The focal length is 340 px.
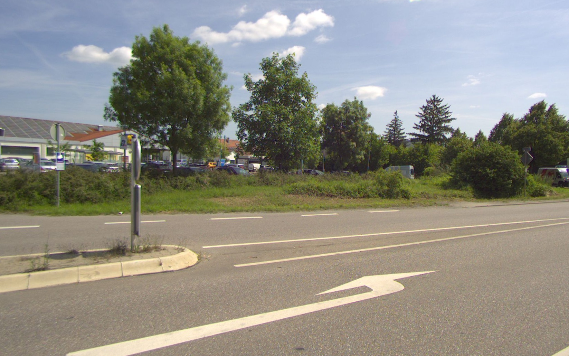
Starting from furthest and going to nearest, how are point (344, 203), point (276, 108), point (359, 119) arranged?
point (359, 119), point (276, 108), point (344, 203)

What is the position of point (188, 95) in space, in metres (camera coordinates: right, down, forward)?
(-4.69, -3.87, 16.87)

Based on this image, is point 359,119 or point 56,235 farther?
point 359,119

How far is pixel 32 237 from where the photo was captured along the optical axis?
7185 mm

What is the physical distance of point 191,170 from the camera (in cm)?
1752

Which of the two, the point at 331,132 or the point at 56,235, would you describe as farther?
the point at 331,132

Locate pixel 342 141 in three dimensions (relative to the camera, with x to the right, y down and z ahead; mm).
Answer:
(5462, -3273, 31945)

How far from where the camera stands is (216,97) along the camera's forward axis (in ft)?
56.2

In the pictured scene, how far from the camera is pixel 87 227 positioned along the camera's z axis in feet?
27.9

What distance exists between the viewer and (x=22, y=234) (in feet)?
24.8

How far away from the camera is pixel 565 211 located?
43.7 ft

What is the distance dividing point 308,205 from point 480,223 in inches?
243

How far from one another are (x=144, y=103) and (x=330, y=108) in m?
19.2

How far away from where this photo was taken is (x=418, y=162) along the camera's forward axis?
53.3 metres

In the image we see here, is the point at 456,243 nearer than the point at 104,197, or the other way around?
the point at 456,243

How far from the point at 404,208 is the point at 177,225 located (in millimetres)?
8968

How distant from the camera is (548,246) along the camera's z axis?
6.91m

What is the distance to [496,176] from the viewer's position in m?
26.7

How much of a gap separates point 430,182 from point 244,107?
19.4 metres

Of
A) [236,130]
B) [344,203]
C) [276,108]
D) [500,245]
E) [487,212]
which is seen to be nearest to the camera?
[500,245]

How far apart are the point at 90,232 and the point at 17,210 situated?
18.5 ft

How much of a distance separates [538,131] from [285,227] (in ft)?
135

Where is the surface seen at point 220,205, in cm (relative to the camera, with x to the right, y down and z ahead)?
(-248, 104, 1333)
